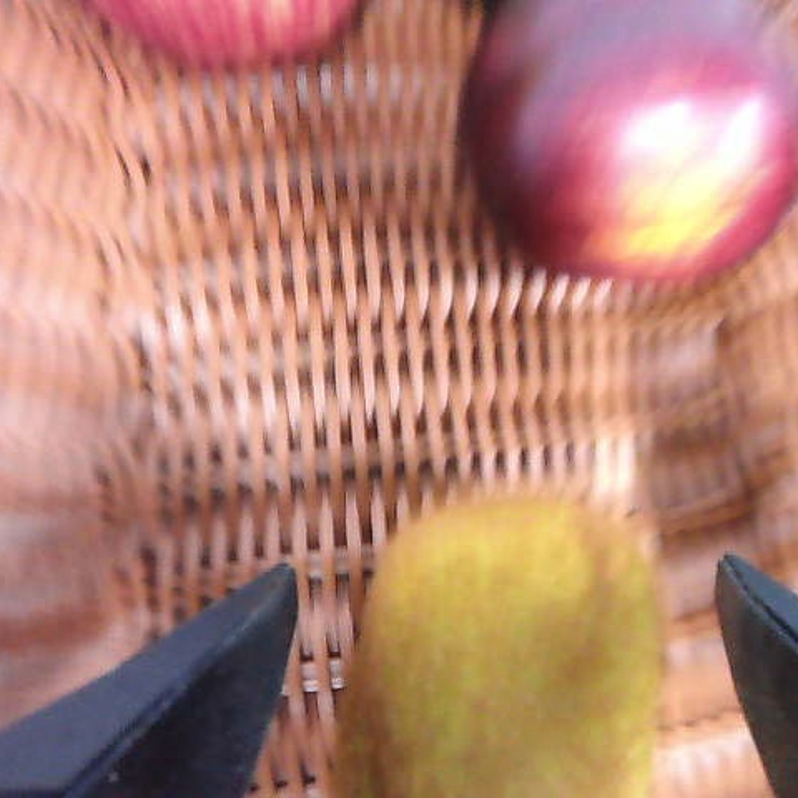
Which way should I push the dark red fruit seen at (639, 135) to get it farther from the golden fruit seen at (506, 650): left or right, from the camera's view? right
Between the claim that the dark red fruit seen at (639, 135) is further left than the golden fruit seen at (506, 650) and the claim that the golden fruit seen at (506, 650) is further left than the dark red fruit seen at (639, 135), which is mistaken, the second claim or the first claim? the first claim
